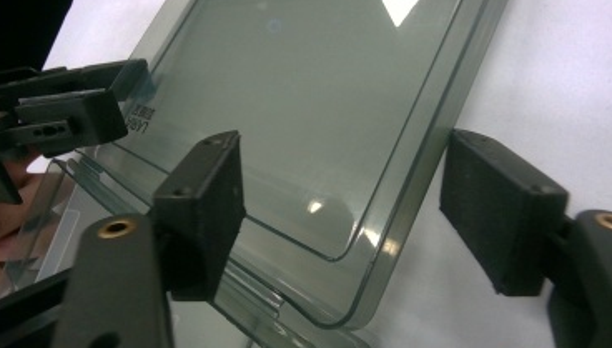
Find the depth of the lid at <315, 90>. Round it. Say it as you would aloud.

Fifteen centimetres.

From this vantage point, how far off is the spot at pixel <240, 37>? Round it. Say it as you would aloud.

Nineteen centimetres.

From where this photo was taken, how far away is the spot at pixel <483, 210>? Round it. Say it as you would aloud.

Eight centimetres.

Give me the range from the camera to the spot at pixel <200, 90>. Round it. Say it as you would aloud.

Twenty centimetres.

Let me check the distance from the spot at pixel <448, 325> to the lid at <315, 90>. Round it. Say it as you would aloud.

Ten centimetres.

please estimate depth for the spot at pixel <448, 325>
Round it. Say it as you would aloud.

Ten centimetres.

Which is closest to the camera between the spot at pixel <301, 232> and the spot at pixel <117, 115>?

The spot at pixel <301, 232>.

Find the depth of the spot at pixel <474, 272>. Round it. Say it as you would aloud.

Ten centimetres.

